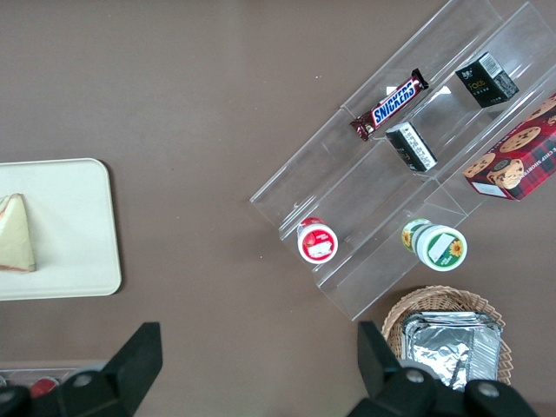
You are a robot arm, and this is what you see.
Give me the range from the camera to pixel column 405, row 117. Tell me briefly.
Roughly 52.9 centimeters.

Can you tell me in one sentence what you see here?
A brown tabletop holds a white plate with a pale wedge of food, a clear stepped rack with packaged snacks and small tubs, and a wicker basket with a silvery foil item in it.

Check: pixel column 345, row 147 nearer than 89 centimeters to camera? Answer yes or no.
yes

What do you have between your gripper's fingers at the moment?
Nothing

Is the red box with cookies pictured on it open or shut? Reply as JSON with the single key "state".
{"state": "shut"}

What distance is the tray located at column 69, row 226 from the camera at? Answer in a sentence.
It's 63.1 centimeters away.

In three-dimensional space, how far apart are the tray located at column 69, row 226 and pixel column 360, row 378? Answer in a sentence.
I'd say 61.8 centimeters.

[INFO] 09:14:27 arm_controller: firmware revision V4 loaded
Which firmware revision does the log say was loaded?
Revision V4

